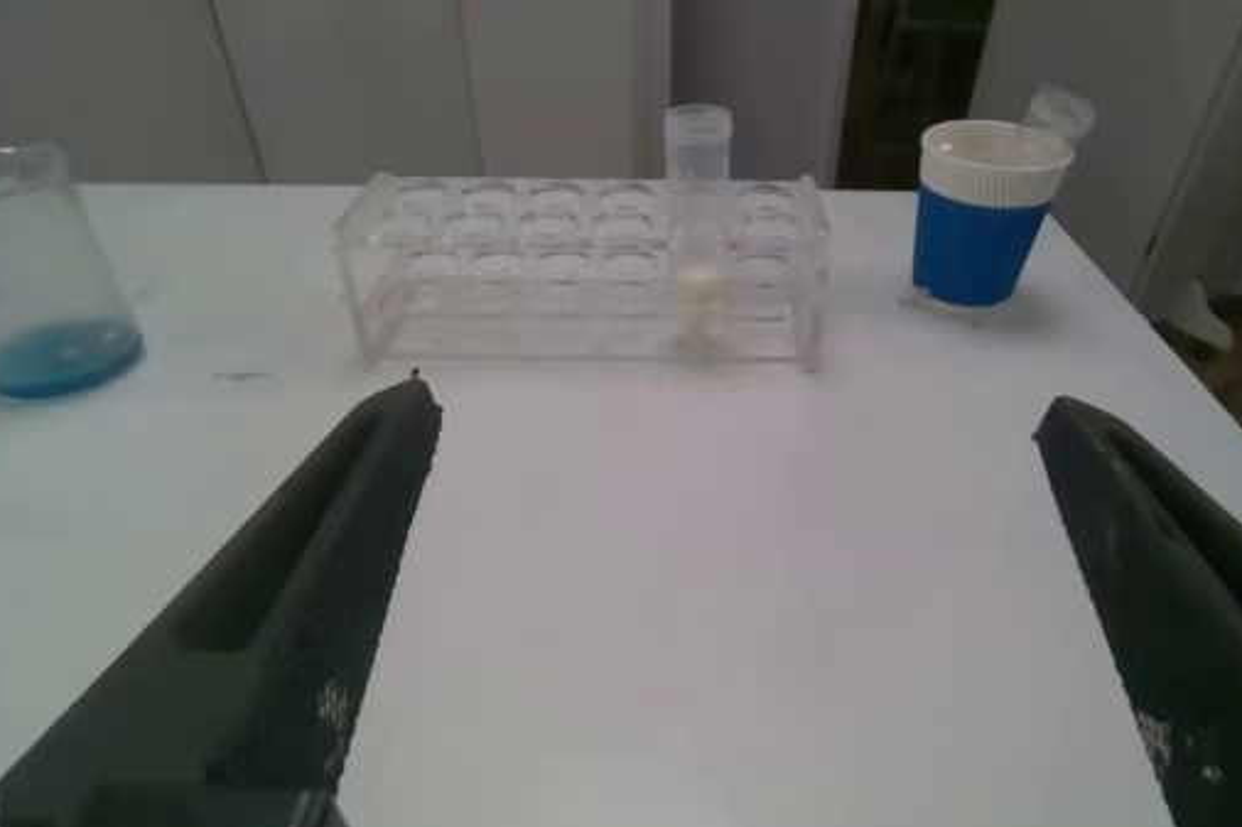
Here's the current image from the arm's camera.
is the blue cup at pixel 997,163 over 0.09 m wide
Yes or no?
no
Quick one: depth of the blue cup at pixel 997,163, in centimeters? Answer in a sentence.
Along the camera's viewing axis, the blue cup at pixel 997,163 is 43.6 cm out.
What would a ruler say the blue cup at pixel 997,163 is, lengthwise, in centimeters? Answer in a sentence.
The maximum extent of the blue cup at pixel 997,163 is roughly 10.2 cm.
